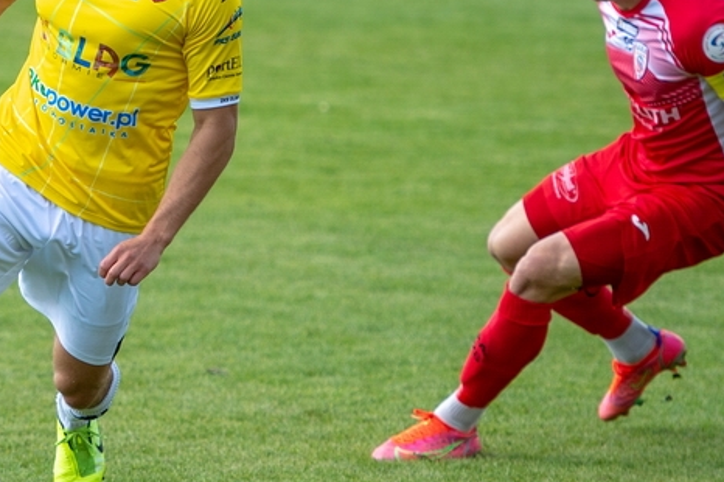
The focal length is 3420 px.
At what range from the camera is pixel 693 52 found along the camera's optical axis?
11622mm

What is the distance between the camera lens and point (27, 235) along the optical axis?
34.0ft

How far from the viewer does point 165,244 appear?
395 inches

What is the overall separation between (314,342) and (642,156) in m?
2.37

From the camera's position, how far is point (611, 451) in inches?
492

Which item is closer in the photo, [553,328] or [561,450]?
[561,450]

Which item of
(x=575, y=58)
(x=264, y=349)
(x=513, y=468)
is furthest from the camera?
(x=575, y=58)

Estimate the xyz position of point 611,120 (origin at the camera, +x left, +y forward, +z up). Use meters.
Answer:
(-1.62, 22.24, 0.78)

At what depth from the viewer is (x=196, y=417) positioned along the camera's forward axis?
12754 mm

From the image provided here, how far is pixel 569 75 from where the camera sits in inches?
967

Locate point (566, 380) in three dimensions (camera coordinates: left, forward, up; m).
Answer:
(-0.84, 14.06, -0.57)

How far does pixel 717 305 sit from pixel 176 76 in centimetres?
596

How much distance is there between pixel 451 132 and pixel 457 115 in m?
0.81

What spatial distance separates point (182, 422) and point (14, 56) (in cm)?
1231

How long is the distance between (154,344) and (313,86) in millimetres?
9438

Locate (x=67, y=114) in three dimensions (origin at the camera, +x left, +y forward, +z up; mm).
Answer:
(904, 10484, 389)

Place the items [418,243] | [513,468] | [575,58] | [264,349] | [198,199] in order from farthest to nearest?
[575,58]
[418,243]
[264,349]
[513,468]
[198,199]

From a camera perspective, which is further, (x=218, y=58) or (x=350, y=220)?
(x=350, y=220)

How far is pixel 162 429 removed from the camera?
12.6 meters

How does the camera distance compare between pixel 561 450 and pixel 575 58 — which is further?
pixel 575 58

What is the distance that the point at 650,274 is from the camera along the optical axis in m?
12.1

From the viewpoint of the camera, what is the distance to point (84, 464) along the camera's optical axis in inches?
440

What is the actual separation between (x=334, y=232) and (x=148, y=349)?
3549mm
